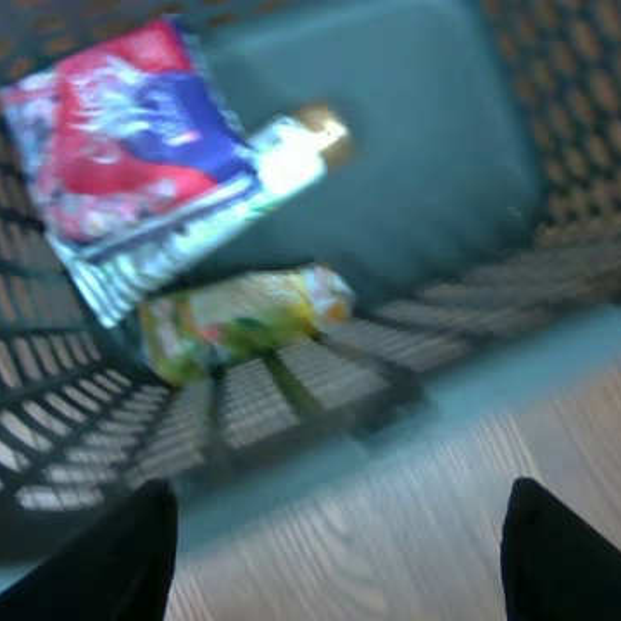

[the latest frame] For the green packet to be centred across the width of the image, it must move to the right.
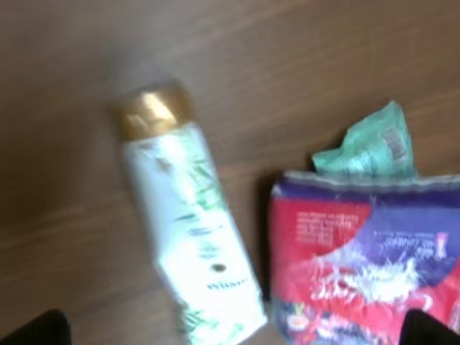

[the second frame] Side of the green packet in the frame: right.
